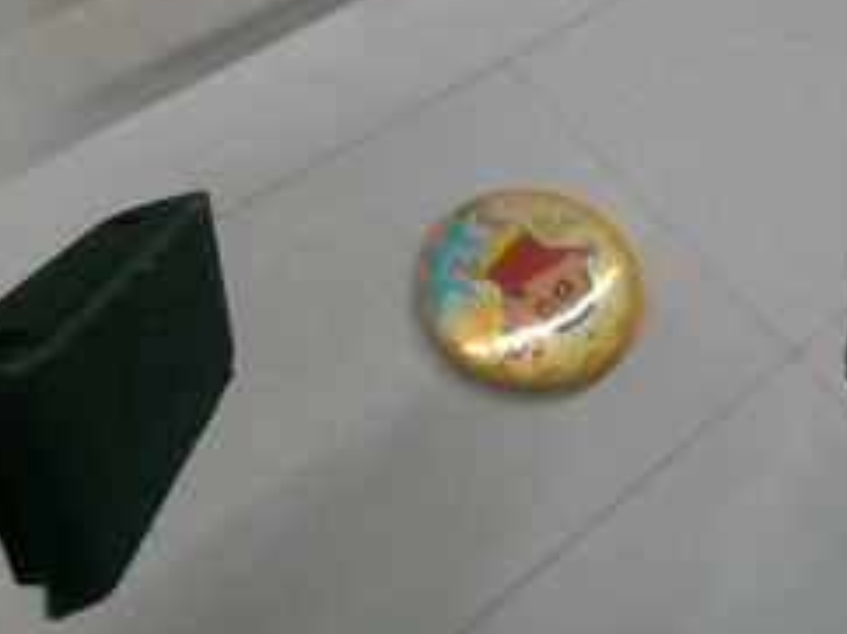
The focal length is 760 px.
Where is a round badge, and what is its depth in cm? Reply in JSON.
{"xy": [530, 274], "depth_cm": 14.7}
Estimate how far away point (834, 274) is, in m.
0.158
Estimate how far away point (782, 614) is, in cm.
12.7
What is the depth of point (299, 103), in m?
0.171
